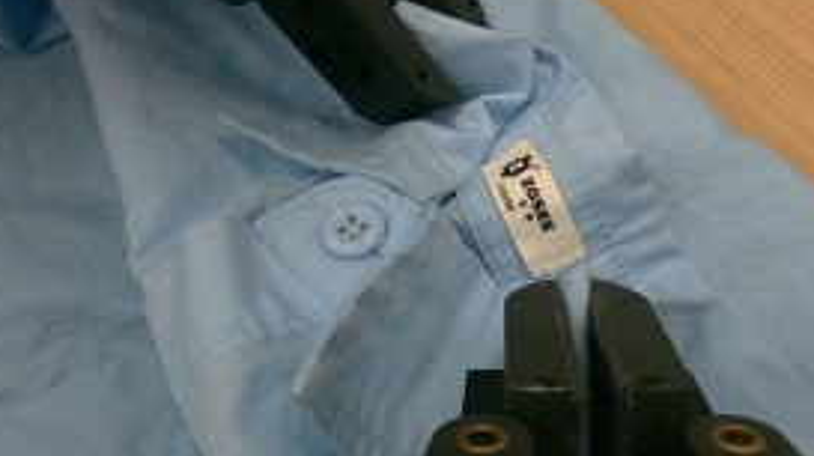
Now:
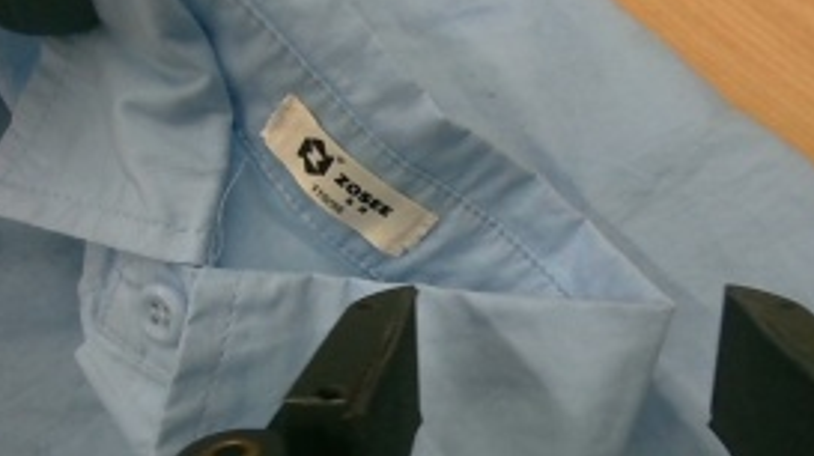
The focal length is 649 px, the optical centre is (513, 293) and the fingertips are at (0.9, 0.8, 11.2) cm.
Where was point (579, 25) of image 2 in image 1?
[582, 35]
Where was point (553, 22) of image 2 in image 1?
[556, 40]
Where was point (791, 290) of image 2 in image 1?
[800, 310]
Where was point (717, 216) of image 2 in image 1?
[724, 233]
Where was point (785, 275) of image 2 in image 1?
[793, 295]
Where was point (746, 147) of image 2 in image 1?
[753, 166]
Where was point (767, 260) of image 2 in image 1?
[775, 280]
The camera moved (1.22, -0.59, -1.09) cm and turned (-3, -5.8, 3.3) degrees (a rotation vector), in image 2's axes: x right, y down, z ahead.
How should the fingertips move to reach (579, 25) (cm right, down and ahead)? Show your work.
Match in image 1: (582, 35)
Lens distortion: small
With the camera's turn undone = (582, 35) rotated by (3, 5.8, -3.3) degrees = (635, -15)
Parallax in x = 635 - 579 = 56 px
Pixels from centre = 635 - 513 = 122 px
Depth = (focal length * move right - pixels from centre * move ahead) / parallax = (649 * 1.22 - 122 * (-1.09)) / 56 = (791.78 - (-132.98)) / 56 = 924.76 / 56 = 16.5 cm
Right of the camera = (x - centre x) * depth / focal length = (579 - 513) * 16.5 / 649 = 1.7 cm
Down from the camera = (y - centre y) * depth / focal length = (25 - 293) * 16.5 / 649 = -6.8 cm
Offset = (right, down, depth) - fingertips = (1.7, -6.8, 16.5) - (0.9, 0.8, 11.2) = (0.8, -7.6, 5.3) cm
Would closing now pinch that exact spot? no
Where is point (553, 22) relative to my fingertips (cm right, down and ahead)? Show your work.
Match in image 1: (556, 40)
Lens distortion: small
With the camera's turn undone = (556, 40) rotated by (3, 5.8, -3.3) degrees = (608, -7)
Parallax in x = 608 - 553 = 55 px
Pixels from centre = 608 - 513 = 95 px
Depth = (focal length * move right - pixels from centre * move ahead) / parallax = (649 * 1.22 - 95 * (-1.09)) / 55 = (791.78 - (-103.55)) / 55 = 895.33 / 55 = 16.3 cm
Right of the camera = (x - centre x) * depth / focal length = (553 - 513) * 16.3 / 649 = 1.0 cm
Down from the camera = (y - centre y) * depth / focal length = (22 - 293) * 16.3 / 649 = -6.8 cm
Offset = (right, down, depth) - fingertips = (1.0, -6.8, 16.3) - (0.9, 0.8, 11.2) = (0.1, -7.6, 5.1) cm
Would closing now pinch that exact spot? no
